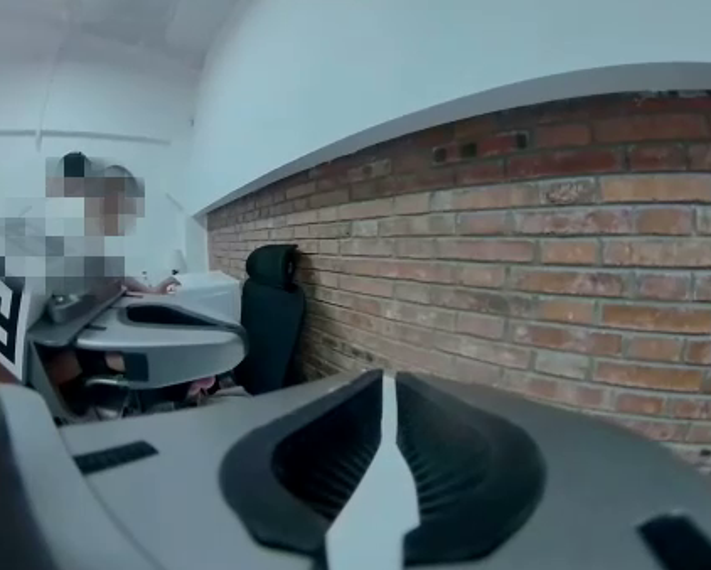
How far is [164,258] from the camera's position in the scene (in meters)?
1.936

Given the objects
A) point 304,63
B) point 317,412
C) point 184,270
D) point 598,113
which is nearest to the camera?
point 317,412

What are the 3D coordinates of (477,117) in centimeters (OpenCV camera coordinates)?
(26.8, -37.7, 45.4)

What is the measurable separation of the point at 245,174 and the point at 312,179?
0.349 meters

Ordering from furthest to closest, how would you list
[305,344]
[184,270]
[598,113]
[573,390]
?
[184,270], [305,344], [573,390], [598,113]

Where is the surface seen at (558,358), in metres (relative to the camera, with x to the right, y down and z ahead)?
(0.408, 0.165, 0.420)

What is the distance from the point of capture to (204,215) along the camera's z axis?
6.561ft

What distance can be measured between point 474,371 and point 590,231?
0.408 m

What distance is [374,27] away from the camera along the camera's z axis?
17.45 inches

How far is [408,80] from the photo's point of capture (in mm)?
415

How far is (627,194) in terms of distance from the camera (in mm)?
281

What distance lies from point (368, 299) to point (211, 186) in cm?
130.8

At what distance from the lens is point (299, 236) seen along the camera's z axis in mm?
1025

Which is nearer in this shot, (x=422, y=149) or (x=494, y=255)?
(x=494, y=255)

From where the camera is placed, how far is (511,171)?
432mm

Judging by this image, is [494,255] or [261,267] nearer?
[494,255]

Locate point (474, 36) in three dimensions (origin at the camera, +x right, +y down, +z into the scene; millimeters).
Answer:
(203, -451, 300)

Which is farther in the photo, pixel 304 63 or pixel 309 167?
pixel 309 167

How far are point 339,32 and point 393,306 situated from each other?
818 millimetres

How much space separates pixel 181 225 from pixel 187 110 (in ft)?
3.458

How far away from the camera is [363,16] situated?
46.1 centimetres

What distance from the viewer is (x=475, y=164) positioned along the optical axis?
484 millimetres

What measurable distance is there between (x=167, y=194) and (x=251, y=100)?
1487 millimetres
